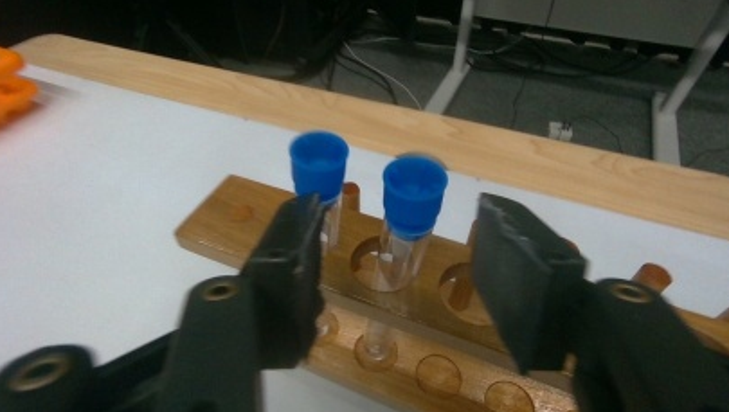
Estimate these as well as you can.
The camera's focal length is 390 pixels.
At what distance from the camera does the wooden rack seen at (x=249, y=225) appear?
About 0.141 m.
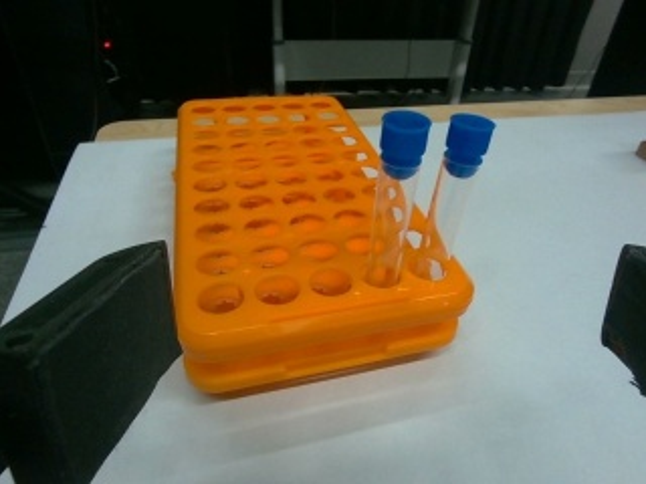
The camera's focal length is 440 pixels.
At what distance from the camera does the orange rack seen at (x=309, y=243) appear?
About 0.208 m.
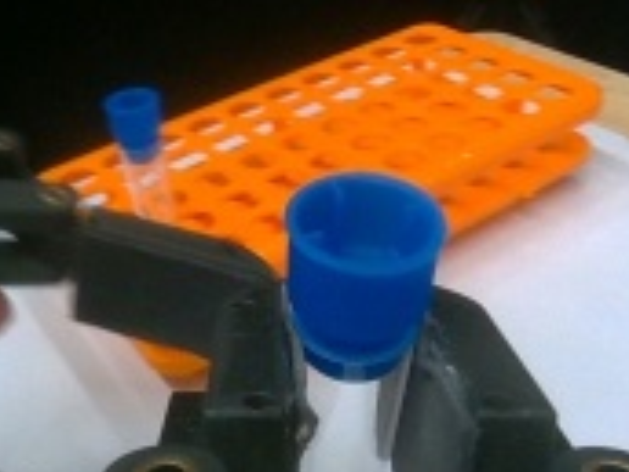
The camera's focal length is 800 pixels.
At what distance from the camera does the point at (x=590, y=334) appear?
About 0.313 m.
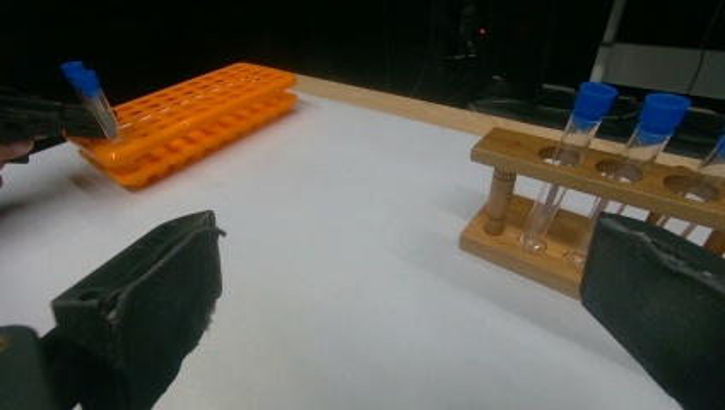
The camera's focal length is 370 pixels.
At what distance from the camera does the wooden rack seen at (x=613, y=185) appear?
About 0.184 m.
